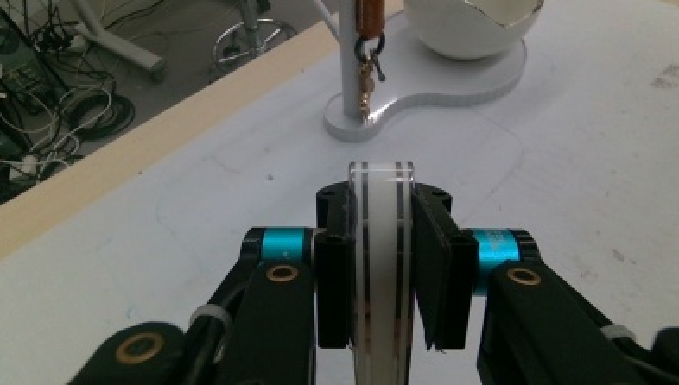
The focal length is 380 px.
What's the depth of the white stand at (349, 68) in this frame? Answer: From the lens, the white stand at (349, 68) is about 11.8 in away.
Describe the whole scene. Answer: Two black gripper jaws with blue-teal fittings hold a slim item above a pale tabletop with a light wooden edge. Further back on the table are a pole on a curved base, a bowl, and an orange-brown item hanging with metal hardware. Past the table edge, tangled cables and the base of a stool or chair can be seen on the floor.
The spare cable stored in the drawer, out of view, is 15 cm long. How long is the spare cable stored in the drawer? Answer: The spare cable in the drawer is 15 cm long.
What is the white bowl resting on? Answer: The white bowl is on the flat, curvy-edged base next to the upright pole.
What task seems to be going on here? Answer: The gripper is holding a narrow clear and white object upright over a white table, seemingly to move or place it.
